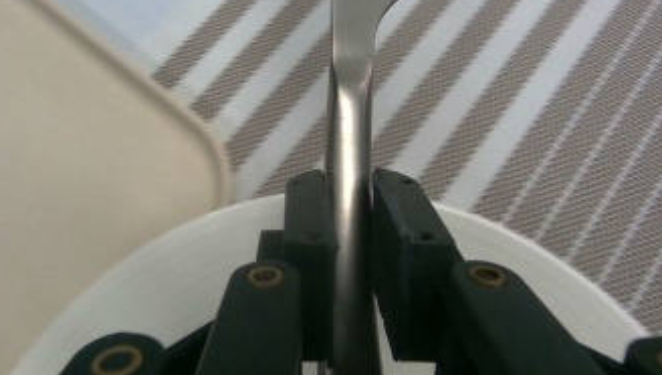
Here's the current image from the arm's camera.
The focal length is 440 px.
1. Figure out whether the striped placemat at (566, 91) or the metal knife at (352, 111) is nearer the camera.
The metal knife, I think.
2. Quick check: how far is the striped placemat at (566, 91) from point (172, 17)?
approx 167 millimeters
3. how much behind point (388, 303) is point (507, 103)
Approximately 94 millimeters.
